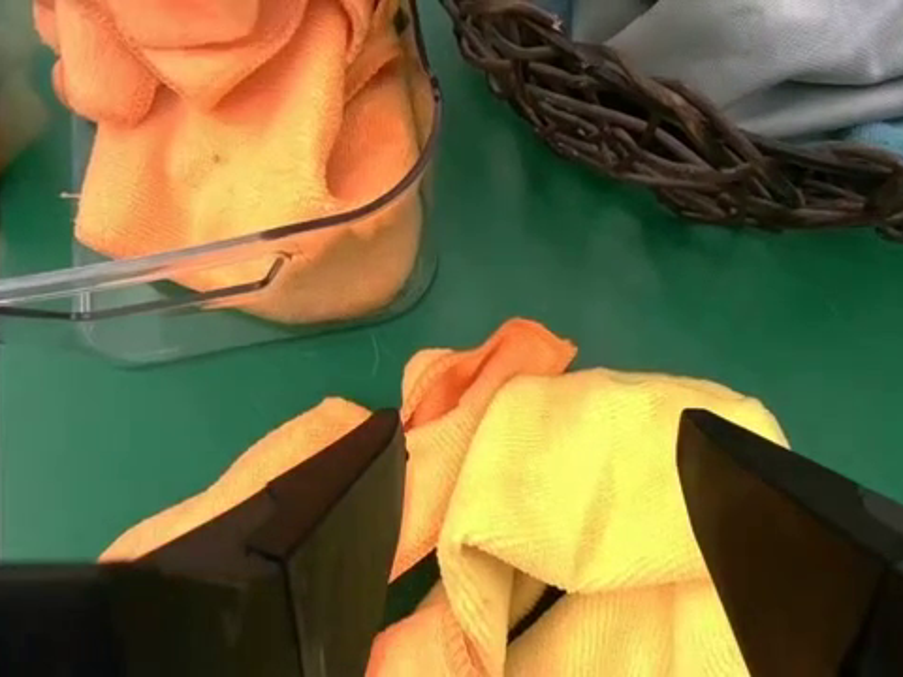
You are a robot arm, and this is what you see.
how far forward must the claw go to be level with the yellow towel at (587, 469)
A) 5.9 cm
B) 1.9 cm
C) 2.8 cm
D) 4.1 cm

A)

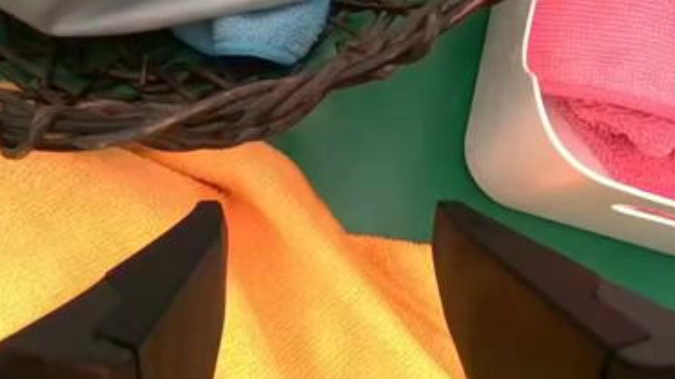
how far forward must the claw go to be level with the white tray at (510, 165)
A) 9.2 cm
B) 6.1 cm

A)

